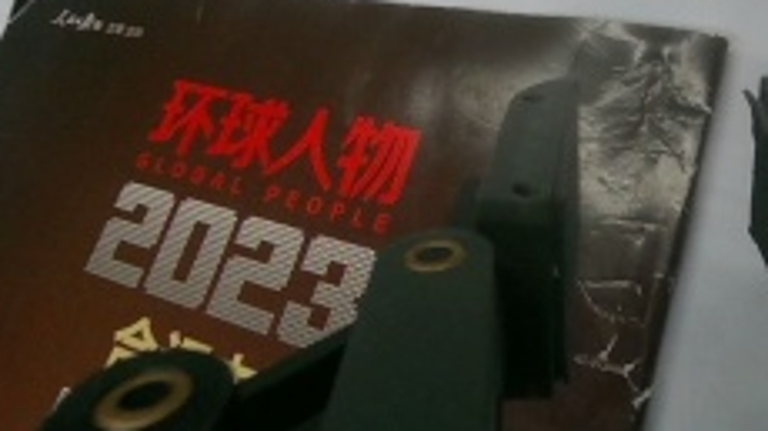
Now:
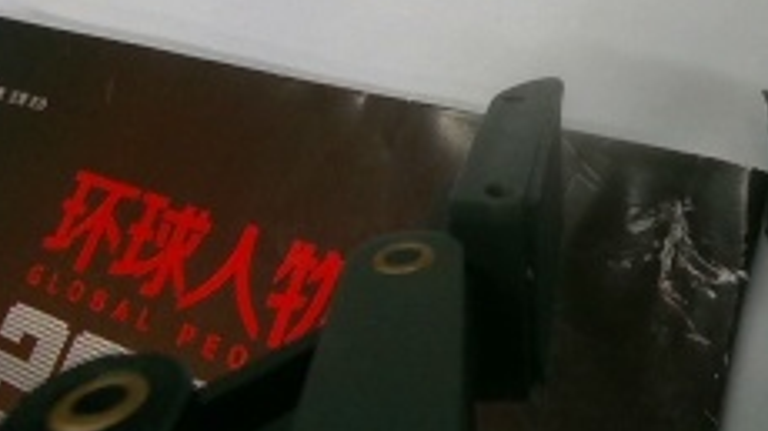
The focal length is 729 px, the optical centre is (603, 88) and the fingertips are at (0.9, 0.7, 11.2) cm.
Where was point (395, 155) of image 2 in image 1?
[437, 50]
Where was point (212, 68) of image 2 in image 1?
out of view
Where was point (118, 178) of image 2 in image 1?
[209, 83]
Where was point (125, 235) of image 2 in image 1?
[217, 125]
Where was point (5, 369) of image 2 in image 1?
[122, 232]
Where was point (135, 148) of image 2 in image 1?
[221, 60]
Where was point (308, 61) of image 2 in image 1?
out of view
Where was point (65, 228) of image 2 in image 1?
[166, 124]
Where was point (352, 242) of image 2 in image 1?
[404, 114]
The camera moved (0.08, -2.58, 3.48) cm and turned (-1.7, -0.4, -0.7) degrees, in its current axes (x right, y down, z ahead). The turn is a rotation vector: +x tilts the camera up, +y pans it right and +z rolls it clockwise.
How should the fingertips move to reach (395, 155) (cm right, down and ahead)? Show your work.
Same point in image 1: (437, 50)
Lens distortion: small
Corrected for the turn = (437, 50) rotated by (1.7, 0.4, 0.7) degrees = (443, 26)
Shift in y = 26 - 155 = -129 px
Pixels from centre = 26 - 88 = -62 px
Depth = (focal length * move down - pixels from centre * move ahead) / shift = (729 * (-2.58) - (-62) * 3.48) / (-129) = (-1880.82 - (-215.76)) / (-129) = -1665.06 / (-129) = 12.9 cm
Right of the camera = (x - centre x) * depth / focal length = (395 - 603) * 12.9 / 729 = -3.7 cm
Down from the camera = (y - centre y) * depth / focal length = (155 - 88) * 12.9 / 729 = 1.2 cm
Offset = (right, down, depth) - fingertips = (-3.7, 1.2, 12.9) - (0.9, 0.7, 11.2) = (-4.6, 0.5, 1.7) cm
Would the fingertips close on that exact spot? maybe
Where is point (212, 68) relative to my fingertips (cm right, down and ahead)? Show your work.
Same point in image 1: out of view, so can't triangulate
Estimated depth: about 14.8 cm
Right of the camera = (x - centre x) * depth / focal length = (212 - 603) * 14.8 / 729 = -7.9 cm
Down from the camera = (y - centre y) * depth / focal length = (68 - 88) * 14.8 / 729 = -0.4 cm
Offset = (right, down, depth) - fingertips = (-7.9, -0.4, 14.8) - (0.9, 0.7, 11.2) = (-8.8, -1.1, 3.6) cm
Would the fingertips close on that exact spot? no
